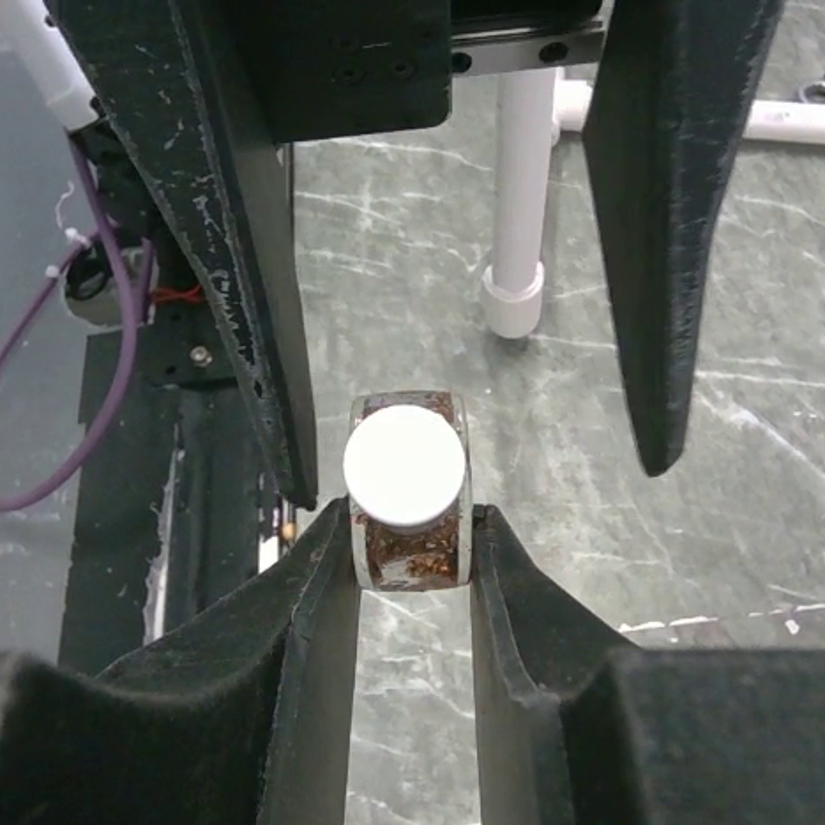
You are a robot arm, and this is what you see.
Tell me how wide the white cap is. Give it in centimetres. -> 1.5 cm or so.
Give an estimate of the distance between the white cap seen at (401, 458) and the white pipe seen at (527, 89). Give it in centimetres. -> 26.4 cm or so.
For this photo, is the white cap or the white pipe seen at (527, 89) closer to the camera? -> It's the white cap.
